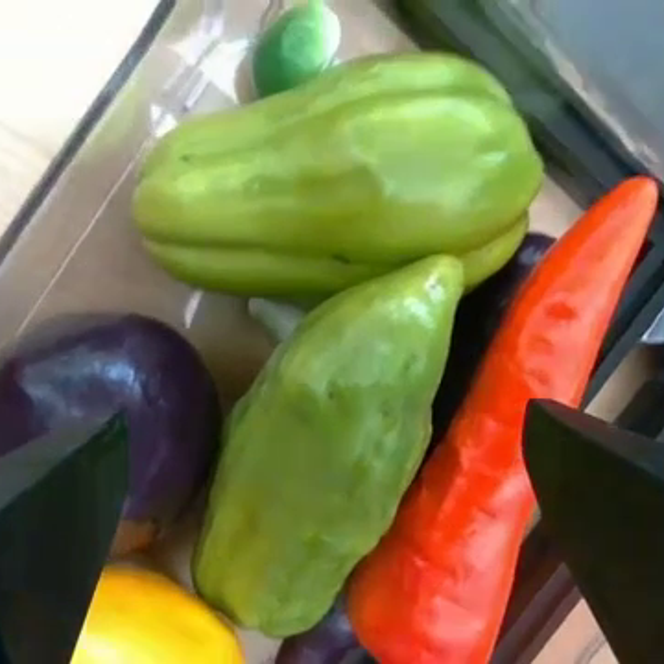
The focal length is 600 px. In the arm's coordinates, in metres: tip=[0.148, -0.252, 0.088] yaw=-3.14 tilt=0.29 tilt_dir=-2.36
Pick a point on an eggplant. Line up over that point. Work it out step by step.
Eggplant: pixel (89, 397)
Going straight down, the gripper lands at: (281, 397)
Error right in the picture ≈ -0.042 m
Error up in the picture ≈ -0.003 m
Picture right, in the arm's axes = (cos(yaw), sin(yaw)) = (cos(-3.14), sin(-3.14)) = (-1.000, -0.002)
Picture up, in the arm's axes = (-sin(yaw), cos(yaw)) = (0.002, -1.000)
Move = error right × picture right + error up × picture up = -0.042 × (-1.000, -0.002) + (-0.003) × (0.002, -1.000) = (0.042, 0.003) m
New position = tip + move = (0.148, -0.252) + (0.042, 0.003) = (0.190, -0.249) m
Length of the move = √(0.042² + 0.003²) = 0.042 m
Lined up before the move (within 0.02 m)? 0.042 ≥ 0.02, so no
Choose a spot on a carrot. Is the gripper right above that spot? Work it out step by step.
Carrot: pixel (504, 443)
Going straight down, the gripper lands at: (281, 397)
Error right in the picture ≈ 0.058 m
Error up in the picture ≈ -0.015 m
Picture right, in the arm's axes = (cos(yaw), sin(yaw)) = (cos(-3.14), sin(-3.14)) = (-1.000, -0.002)
Picture up, in the arm's axes = (-sin(yaw), cos(yaw)) = (0.002, -1.000)
Move = error right × picture right + error up × picture up = 0.058 × (-1.000, -0.002) + (-0.015) × (0.002, -1.000) = (-0.058, 0.015) m
New position = tip + move = (0.148, -0.252) + (-0.058, 0.015) = (0.090, -0.237) m
Length of the move = √((-0.058)² + 0.015²) = 0.060 m
Lined up (within 0.02 m)? 0.060 ≥ 0.02, so no
